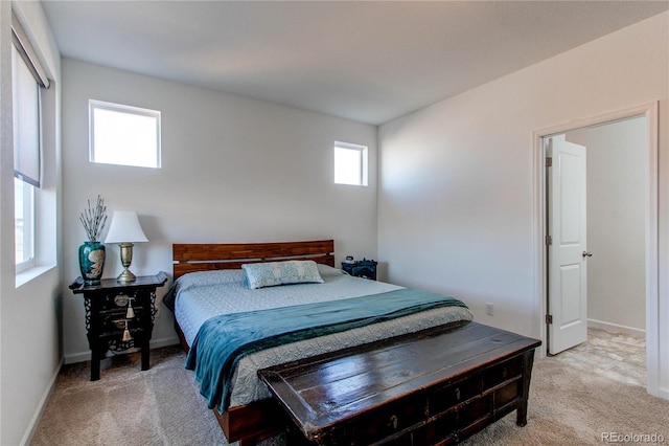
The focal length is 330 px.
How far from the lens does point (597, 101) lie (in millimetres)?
2564

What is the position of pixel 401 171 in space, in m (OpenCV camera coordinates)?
(0.90, -0.69, 4.34)

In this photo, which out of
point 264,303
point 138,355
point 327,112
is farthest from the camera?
point 327,112

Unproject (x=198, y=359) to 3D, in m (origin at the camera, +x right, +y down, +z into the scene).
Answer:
(-0.80, 0.80, 1.91)

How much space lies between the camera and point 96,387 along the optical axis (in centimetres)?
240

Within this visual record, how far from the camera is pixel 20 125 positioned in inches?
76.7

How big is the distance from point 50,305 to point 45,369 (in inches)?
17.9

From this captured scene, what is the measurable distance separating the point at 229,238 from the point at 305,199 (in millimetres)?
1062

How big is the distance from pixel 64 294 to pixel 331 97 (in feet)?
10.5

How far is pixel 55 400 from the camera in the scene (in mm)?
2213

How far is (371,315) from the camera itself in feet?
6.73

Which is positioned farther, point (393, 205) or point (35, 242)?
point (393, 205)

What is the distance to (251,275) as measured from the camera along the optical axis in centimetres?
305

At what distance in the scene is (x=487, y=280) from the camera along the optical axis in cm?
337

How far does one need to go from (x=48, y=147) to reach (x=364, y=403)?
295 cm

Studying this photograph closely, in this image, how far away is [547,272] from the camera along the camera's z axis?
9.85 ft

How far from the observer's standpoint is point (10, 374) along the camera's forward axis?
5.03ft

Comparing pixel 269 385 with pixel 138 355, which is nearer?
pixel 269 385

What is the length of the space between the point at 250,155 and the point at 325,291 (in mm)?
1846

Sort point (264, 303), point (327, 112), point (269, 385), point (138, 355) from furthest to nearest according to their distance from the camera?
point (327, 112) → point (138, 355) → point (264, 303) → point (269, 385)

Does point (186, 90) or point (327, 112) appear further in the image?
point (327, 112)

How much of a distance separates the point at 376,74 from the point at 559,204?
2130mm

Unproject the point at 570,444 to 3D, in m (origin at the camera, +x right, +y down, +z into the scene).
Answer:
(1.29, 1.21, 1.79)
